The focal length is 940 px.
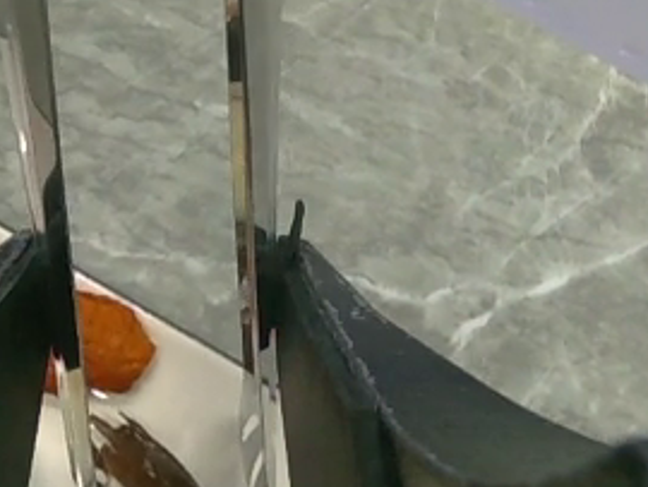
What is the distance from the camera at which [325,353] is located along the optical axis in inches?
3.86

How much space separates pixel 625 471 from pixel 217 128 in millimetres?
327

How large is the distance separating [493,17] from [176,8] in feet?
0.47

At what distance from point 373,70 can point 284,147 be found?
0.06m

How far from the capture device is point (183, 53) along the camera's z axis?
1.201 ft

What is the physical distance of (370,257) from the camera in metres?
0.35

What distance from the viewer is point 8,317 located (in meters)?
0.11

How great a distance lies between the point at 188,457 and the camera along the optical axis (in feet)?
0.94

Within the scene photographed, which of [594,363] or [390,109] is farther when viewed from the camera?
[390,109]

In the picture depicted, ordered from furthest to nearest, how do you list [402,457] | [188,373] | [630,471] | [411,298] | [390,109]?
[390,109]
[411,298]
[188,373]
[402,457]
[630,471]

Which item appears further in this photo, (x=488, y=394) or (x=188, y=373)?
(x=188, y=373)

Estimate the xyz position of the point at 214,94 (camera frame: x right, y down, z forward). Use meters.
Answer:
(-0.043, -0.058, 0.363)

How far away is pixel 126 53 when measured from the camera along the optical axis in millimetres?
359

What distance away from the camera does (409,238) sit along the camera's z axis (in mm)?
360

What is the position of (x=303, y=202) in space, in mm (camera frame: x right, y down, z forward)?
(-8, -15, 345)

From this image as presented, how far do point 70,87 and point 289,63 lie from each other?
0.294 ft

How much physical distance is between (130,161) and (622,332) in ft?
0.63

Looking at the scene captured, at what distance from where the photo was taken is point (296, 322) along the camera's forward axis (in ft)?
0.38

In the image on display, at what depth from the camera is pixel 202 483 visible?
0.28m

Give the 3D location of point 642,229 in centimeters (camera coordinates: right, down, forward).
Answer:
(12.5, -0.7, 39.3)

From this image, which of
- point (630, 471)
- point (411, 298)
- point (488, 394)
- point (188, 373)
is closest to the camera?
point (630, 471)

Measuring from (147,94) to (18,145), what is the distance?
0.06m

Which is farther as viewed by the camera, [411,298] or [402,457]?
[411,298]
